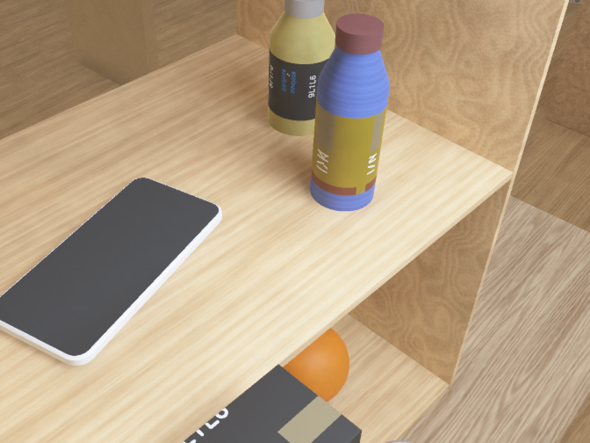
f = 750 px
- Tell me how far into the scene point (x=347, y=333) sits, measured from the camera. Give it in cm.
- approximately 81.0 centimetres
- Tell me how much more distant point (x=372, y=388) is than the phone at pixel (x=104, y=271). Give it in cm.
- approximately 28.4 centimetres
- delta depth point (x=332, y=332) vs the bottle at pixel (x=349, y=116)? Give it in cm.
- approximately 23.2 centimetres
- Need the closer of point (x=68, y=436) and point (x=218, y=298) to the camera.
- point (x=68, y=436)
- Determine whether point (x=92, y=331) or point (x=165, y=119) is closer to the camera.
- point (x=92, y=331)
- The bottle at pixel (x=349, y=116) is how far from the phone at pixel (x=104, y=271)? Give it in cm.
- approximately 18.7 centimetres
